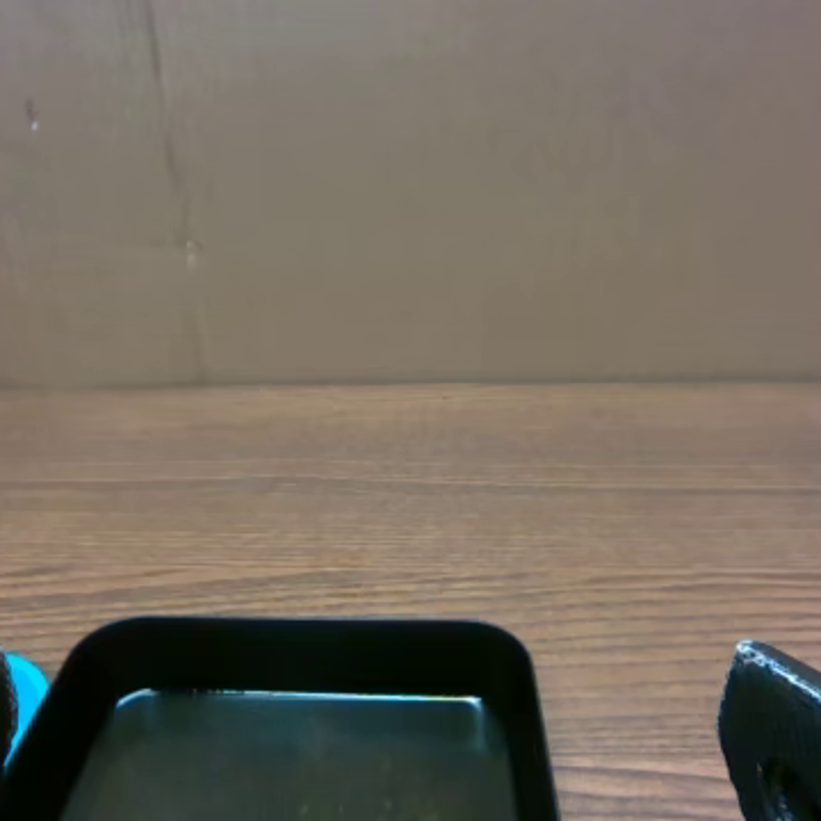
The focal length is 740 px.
Q: In end-effector terms, how much left/right and up/down until the tool tip points at the black tray located at (215, 719) in cm?
A: 6.4 to the left, then 18.1 down
Q: How far forward, along the gripper's axis, is the black tray located at (215, 719) from the tips of the jaws in cm? Just the number.
A: 15.9
